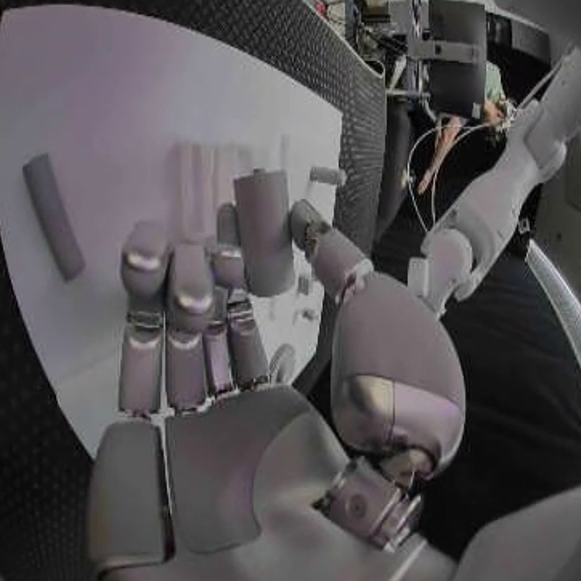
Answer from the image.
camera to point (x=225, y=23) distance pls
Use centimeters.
about 10.6 centimeters

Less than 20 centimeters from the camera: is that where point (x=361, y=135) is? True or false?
false

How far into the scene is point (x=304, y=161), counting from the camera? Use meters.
about 0.232 meters

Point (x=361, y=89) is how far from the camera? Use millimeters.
about 342 millimeters

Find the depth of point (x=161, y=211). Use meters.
about 0.120 meters

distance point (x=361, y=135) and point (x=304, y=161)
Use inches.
about 9.9 inches

